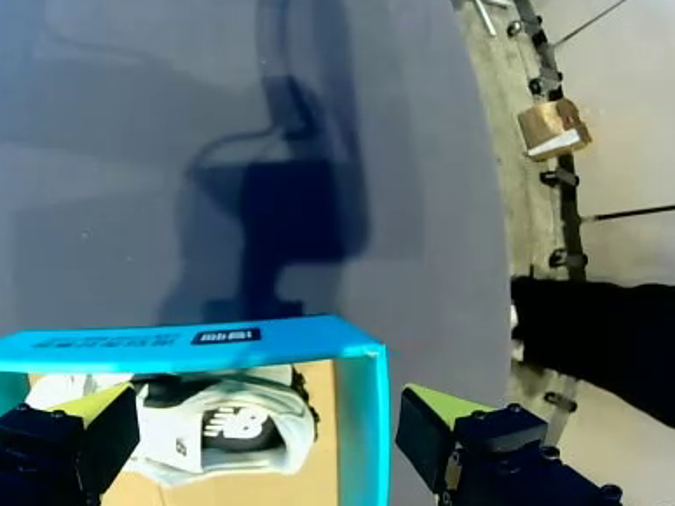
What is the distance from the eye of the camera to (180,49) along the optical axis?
35.3 centimetres

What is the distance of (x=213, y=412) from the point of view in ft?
0.998

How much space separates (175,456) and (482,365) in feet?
1.199

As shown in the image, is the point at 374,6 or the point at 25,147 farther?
the point at 374,6

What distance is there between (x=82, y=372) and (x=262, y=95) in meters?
0.326

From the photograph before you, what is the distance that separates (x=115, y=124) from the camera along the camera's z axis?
0.334 metres

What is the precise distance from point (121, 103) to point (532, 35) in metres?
1.943

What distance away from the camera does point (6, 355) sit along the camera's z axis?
7.84 inches

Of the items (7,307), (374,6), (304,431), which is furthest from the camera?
(374,6)

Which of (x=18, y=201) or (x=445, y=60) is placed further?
(x=445, y=60)

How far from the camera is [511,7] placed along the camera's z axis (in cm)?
146.4

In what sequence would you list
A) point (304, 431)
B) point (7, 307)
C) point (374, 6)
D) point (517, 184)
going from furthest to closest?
point (517, 184), point (374, 6), point (7, 307), point (304, 431)

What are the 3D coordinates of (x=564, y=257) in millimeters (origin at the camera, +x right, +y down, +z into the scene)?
(989, 20, 1378)

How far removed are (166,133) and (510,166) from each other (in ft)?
4.554

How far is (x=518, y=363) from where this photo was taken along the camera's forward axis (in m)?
1.368

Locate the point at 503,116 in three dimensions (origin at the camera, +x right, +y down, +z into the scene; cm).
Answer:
(72.4, -56.5, 138.1)

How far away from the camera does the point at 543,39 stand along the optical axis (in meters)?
1.409

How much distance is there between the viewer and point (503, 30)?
142.5cm

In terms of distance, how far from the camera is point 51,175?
1.029 feet

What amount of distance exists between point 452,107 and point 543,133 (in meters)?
1.158

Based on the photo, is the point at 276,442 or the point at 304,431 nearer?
the point at 304,431

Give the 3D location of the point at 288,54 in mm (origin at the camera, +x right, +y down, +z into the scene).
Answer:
(-49, -230, 383)

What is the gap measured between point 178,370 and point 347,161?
0.906ft
